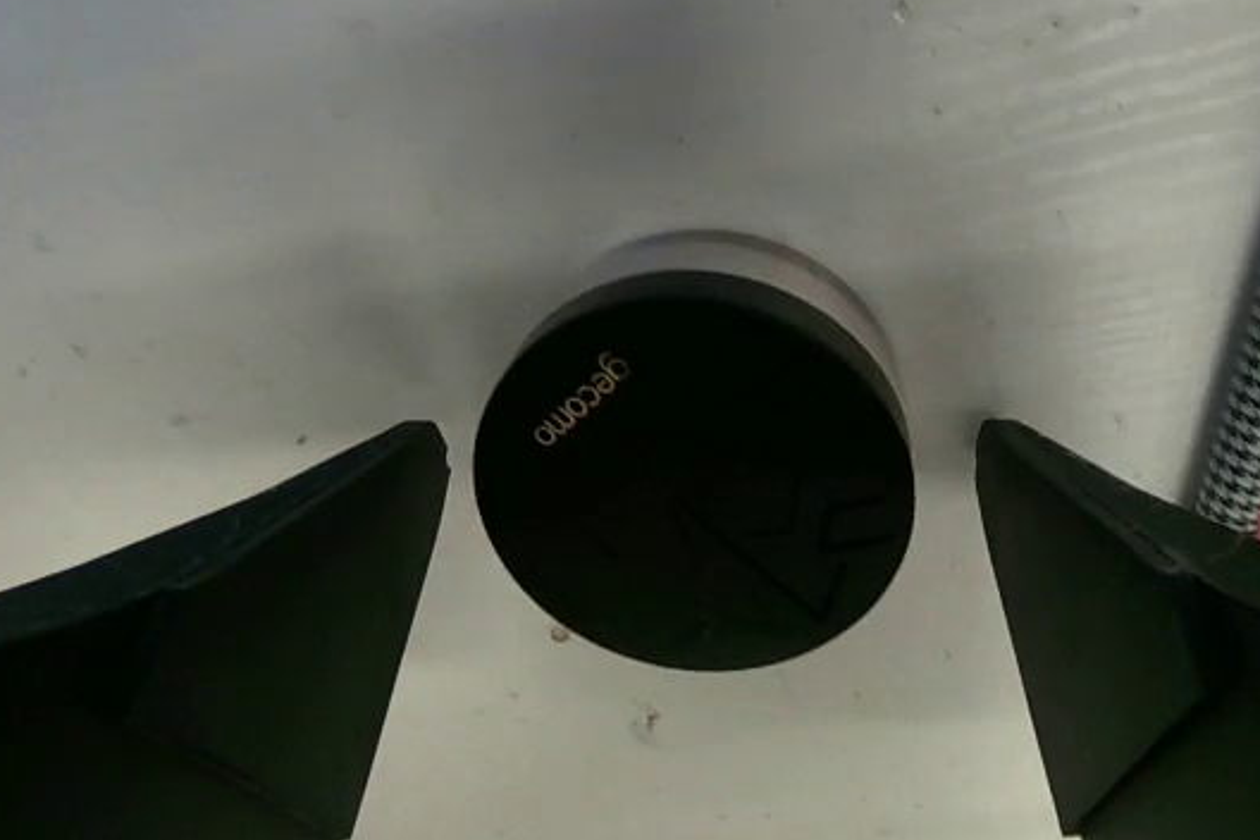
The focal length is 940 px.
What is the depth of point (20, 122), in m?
0.144
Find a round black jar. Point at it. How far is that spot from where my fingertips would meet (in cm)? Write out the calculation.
Where the fingertips would meet: pixel (702, 439), depth: about 14.9 cm
Round black jar: pixel (693, 511), depth: about 13.0 cm
Forward = object depth - fingertip depth = 13.0 - 14.9 = -1.9 cm
Right of the fingertips: about -0.1 cm
Down from the fingertips: about 0.8 cm
Distance = sqrt(forward^2 + right^2 + down^2) = sqrt((-1.9)^2 + (-0.1)^2 + 0.8^2) = 2.1 cm
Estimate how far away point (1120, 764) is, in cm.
9.2
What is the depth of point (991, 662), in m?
0.169
